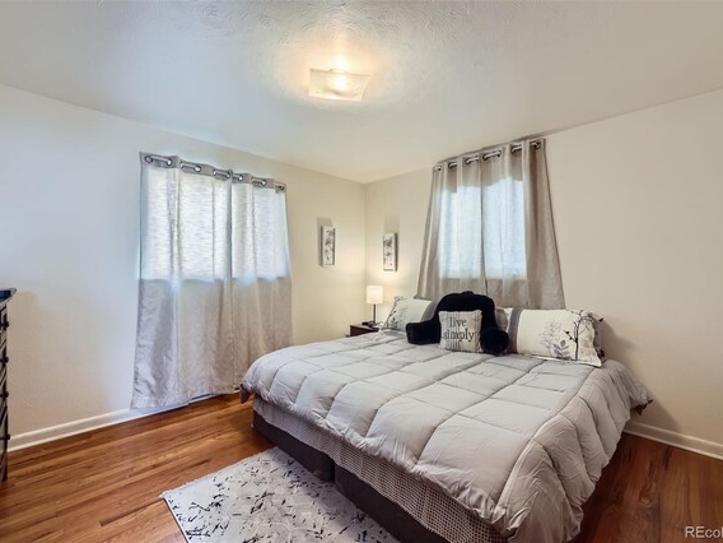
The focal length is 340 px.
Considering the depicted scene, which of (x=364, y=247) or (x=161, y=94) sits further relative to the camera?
(x=364, y=247)

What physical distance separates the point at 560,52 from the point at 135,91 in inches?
105

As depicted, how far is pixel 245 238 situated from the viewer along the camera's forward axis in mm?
3407

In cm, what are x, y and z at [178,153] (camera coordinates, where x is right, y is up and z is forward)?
(-163, 105, 302)

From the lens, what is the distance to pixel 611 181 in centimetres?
267

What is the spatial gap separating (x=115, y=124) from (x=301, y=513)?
10.0ft

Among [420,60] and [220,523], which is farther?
[420,60]

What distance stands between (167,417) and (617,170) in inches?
163

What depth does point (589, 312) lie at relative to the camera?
2.61 meters

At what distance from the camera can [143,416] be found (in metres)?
2.83

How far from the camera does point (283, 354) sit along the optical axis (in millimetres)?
2492

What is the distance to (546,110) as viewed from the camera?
2551 mm

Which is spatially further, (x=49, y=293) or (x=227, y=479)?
(x=49, y=293)

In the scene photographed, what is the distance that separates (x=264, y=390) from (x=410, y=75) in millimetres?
2244

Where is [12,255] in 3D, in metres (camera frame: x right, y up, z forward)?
(-2.36, 0.11, 2.28)

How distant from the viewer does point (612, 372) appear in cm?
223

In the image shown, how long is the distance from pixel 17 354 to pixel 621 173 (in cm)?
457

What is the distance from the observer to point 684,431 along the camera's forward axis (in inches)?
93.1

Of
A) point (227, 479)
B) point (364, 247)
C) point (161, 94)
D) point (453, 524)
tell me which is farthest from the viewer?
point (364, 247)

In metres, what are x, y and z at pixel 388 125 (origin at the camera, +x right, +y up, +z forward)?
(0.23, 1.21, 2.82)

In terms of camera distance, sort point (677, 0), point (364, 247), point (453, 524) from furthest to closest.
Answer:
1. point (364, 247)
2. point (677, 0)
3. point (453, 524)

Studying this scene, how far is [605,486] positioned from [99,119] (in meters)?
4.22

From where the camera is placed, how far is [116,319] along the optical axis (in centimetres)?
271
